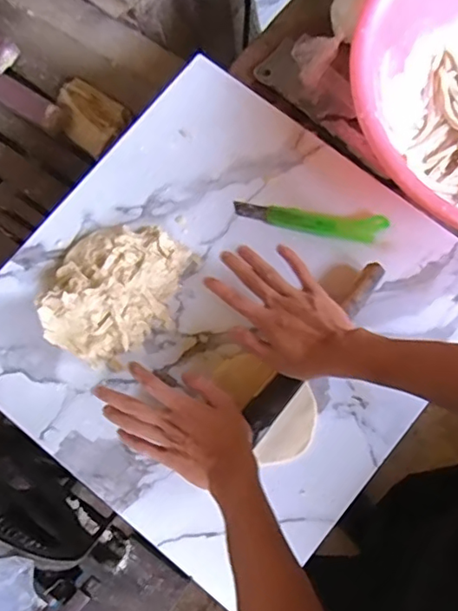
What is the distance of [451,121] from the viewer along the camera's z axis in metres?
0.704

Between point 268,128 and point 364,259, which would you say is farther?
point 268,128

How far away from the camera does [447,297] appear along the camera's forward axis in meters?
0.636

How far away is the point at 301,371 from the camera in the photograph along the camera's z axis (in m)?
0.563

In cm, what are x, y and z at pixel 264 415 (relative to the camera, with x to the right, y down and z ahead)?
(3.9, 11.9, 58.2)

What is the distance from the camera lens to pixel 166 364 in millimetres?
651

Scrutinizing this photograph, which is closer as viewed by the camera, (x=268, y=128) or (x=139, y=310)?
(x=139, y=310)

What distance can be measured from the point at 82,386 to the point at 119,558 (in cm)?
31.0

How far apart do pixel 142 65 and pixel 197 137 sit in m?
0.426

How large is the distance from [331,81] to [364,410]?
431 mm

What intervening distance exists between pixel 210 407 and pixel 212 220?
0.806 ft

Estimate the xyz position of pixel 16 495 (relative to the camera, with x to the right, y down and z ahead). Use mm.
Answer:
(-243, 220, 641)

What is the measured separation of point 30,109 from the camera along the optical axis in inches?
46.57

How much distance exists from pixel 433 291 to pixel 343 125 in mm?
238

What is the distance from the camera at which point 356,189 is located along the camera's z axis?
27.10 inches

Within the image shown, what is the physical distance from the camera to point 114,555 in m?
0.795

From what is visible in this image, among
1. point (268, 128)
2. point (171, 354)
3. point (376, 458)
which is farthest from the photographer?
point (268, 128)

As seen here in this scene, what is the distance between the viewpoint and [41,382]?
2.167 ft

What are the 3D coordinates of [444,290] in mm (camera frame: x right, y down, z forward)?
(257, -17, 642)

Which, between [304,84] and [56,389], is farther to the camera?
[304,84]

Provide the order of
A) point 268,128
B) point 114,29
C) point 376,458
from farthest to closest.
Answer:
1. point 114,29
2. point 268,128
3. point 376,458

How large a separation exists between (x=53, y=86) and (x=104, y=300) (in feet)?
2.647

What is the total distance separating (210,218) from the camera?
699 mm
